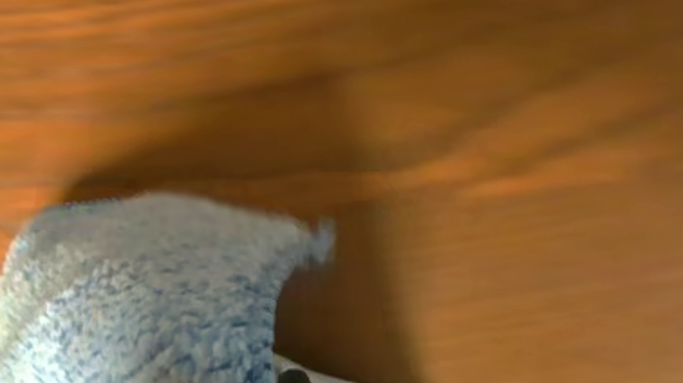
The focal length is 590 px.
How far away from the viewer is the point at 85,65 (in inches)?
8.06

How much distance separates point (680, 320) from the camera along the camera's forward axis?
22.8 centimetres

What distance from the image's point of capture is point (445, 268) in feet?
0.719

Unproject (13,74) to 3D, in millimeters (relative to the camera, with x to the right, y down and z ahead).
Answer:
(-120, -43, 202)

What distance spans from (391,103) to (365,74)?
0.045ft

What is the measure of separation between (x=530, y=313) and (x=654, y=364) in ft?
0.161

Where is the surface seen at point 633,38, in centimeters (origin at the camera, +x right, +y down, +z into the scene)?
(10.3, -5.4, 22.6)

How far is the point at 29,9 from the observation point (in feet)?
0.664

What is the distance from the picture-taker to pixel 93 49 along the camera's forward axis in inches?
8.07

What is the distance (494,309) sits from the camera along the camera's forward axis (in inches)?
8.71

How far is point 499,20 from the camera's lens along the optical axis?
0.221 meters

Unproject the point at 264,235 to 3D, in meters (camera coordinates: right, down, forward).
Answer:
(-0.027, 0.016, 0.204)

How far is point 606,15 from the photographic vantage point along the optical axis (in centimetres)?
22.5

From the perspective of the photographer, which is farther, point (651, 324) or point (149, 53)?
point (651, 324)

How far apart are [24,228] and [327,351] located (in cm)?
12.0

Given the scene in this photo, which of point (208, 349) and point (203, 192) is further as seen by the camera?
point (203, 192)

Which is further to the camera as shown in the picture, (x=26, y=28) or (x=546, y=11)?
(x=546, y=11)

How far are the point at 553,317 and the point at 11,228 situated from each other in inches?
7.93

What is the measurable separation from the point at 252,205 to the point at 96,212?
55 mm

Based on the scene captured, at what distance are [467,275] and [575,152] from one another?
5.9 cm

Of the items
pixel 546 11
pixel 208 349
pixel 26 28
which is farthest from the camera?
pixel 546 11

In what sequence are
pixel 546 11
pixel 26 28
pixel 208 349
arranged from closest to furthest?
pixel 208 349
pixel 26 28
pixel 546 11

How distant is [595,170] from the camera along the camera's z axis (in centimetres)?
22.5
